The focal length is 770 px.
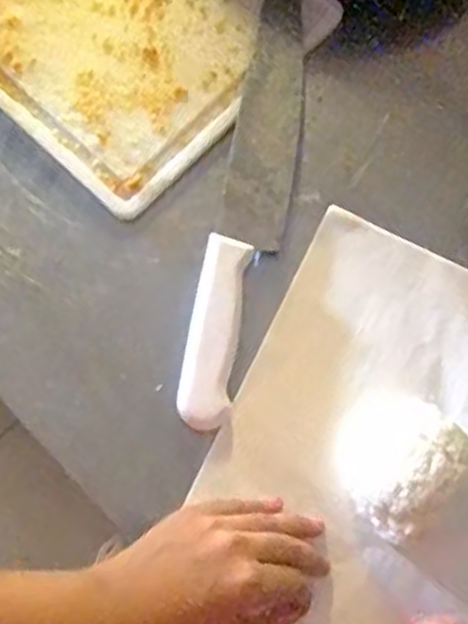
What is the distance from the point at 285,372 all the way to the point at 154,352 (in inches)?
3.60

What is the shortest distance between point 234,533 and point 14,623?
0.12m

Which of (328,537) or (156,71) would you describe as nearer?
(328,537)

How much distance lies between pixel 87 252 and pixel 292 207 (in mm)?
151

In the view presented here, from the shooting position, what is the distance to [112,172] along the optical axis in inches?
21.73

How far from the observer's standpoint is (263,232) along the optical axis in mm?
547

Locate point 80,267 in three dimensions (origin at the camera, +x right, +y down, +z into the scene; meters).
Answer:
(-0.109, -0.032, 0.546)

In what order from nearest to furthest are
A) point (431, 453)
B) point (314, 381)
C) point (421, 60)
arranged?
point (431, 453), point (314, 381), point (421, 60)

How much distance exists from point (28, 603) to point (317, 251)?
28.7 centimetres

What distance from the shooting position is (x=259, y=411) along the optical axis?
0.53 meters

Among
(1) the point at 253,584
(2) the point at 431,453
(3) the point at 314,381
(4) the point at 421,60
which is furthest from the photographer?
(4) the point at 421,60

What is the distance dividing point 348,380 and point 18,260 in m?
0.24

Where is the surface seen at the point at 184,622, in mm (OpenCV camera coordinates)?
(-26, 164, 423)

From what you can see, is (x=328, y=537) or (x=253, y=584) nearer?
(x=253, y=584)

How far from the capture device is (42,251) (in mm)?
547

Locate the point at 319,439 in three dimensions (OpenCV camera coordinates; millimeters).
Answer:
(57, 85, 521)

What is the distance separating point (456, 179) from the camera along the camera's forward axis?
578mm

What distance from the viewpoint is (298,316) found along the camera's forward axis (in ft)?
1.76

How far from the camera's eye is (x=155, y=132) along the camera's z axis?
55.5cm

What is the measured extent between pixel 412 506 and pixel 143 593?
0.17 meters

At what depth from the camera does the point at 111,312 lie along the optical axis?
0.54 metres

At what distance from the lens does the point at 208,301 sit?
52.5cm

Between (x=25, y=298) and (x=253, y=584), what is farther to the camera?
(x=25, y=298)
